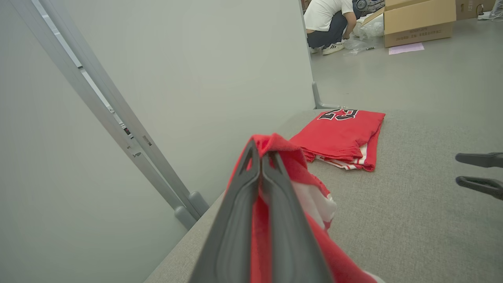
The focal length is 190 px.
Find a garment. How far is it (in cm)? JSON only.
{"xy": [336, 140], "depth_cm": 44.4}
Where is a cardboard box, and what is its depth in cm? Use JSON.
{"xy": [413, 14], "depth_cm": 170.6}
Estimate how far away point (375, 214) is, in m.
0.295
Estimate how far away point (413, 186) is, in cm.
31.8
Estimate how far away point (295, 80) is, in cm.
109.3
